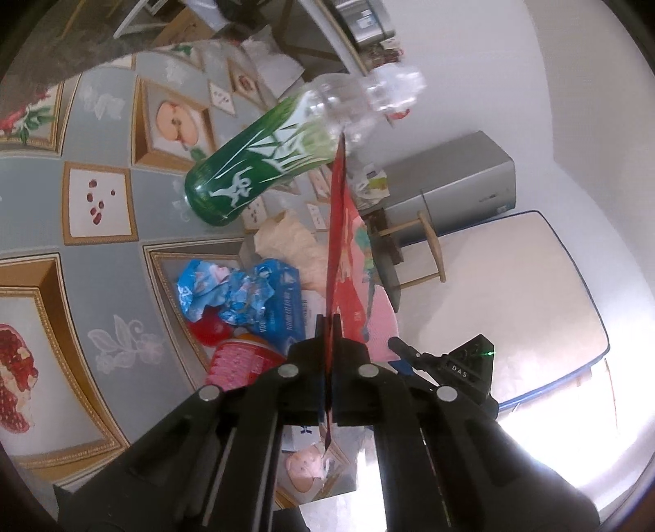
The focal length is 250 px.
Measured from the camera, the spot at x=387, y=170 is 2.28m away.
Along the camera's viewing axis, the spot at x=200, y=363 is 0.17m out.
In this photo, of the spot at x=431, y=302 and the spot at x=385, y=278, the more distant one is the spot at x=431, y=302.
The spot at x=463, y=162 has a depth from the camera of 1.82m.
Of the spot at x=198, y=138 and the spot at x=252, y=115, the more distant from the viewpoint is the spot at x=252, y=115.
